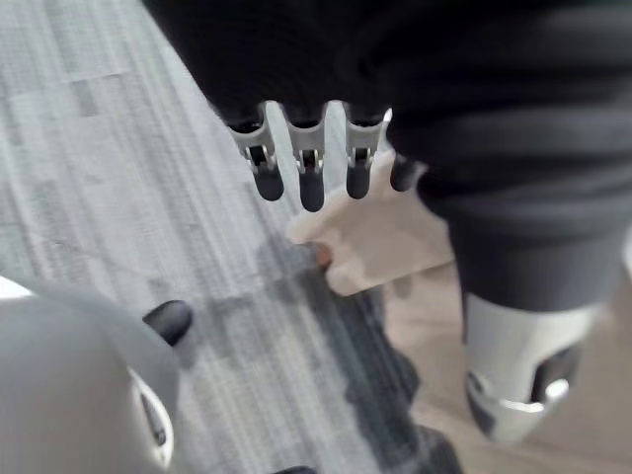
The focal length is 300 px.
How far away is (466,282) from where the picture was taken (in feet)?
0.23

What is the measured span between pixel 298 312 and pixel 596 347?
45.9 cm

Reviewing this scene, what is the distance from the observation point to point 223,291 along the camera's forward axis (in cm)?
55.5

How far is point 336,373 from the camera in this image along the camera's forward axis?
592mm

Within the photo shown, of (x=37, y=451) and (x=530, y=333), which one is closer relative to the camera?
(x=530, y=333)

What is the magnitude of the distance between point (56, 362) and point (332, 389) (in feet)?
1.68

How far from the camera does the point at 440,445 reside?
24.88 inches

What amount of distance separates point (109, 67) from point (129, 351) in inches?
24.31

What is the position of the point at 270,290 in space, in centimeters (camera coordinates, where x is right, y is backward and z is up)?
(-10.6, -58.2, -8.7)

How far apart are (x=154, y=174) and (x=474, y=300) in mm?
618

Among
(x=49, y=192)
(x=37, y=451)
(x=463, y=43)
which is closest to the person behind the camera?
(x=463, y=43)

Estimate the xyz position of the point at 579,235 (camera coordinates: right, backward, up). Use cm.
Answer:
(4.4, -5.2, 0.2)

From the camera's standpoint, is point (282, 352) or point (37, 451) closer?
point (37, 451)

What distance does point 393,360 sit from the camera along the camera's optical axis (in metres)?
0.63

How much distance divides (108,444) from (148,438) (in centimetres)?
3.4

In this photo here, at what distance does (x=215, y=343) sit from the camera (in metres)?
0.53

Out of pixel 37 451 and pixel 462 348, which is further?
pixel 462 348

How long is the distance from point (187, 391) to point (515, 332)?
56.6 centimetres

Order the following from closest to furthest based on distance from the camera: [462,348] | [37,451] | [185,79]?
[37,451] < [462,348] < [185,79]

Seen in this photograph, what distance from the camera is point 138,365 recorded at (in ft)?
0.65

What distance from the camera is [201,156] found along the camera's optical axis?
1.939 feet

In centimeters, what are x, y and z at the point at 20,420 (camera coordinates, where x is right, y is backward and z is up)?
(-12.5, -12.1, -7.2)

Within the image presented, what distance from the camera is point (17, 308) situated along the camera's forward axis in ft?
0.51
